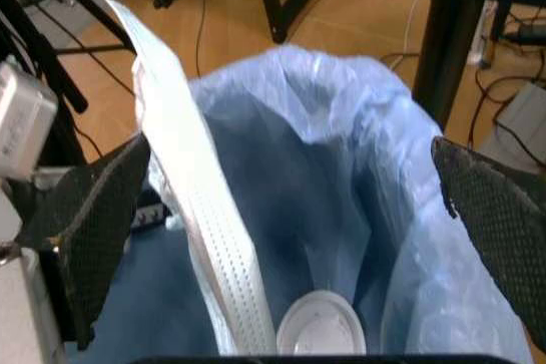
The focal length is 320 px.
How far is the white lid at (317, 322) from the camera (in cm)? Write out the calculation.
True size ≈ 7.7 cm
Edge pixels: (281, 322), (360, 322)
Size in the image = 360 - 281 = 79 px
Distance = focal length * true size / size in the image = 320 * 7.7 / 79 = 31.2 cm
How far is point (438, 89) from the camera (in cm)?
35.0
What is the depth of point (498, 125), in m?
0.901
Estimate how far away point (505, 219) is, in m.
0.081
